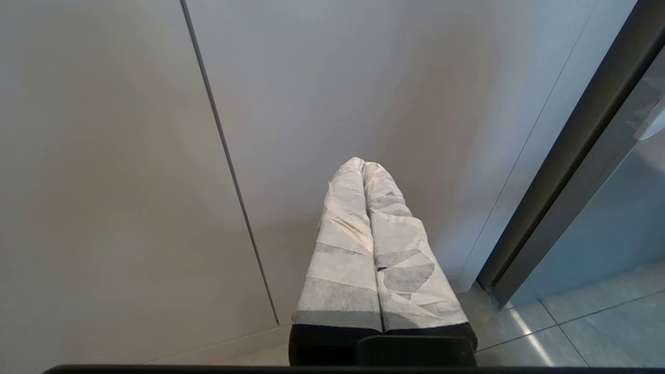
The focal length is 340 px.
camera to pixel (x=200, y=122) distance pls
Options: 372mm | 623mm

372mm

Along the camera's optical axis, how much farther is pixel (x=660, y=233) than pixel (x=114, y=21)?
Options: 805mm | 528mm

528mm

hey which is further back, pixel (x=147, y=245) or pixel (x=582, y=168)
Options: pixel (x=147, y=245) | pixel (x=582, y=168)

pixel (x=582, y=168)

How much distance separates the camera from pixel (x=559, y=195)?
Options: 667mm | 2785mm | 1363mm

667mm

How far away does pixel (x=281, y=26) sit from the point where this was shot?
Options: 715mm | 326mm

326mm

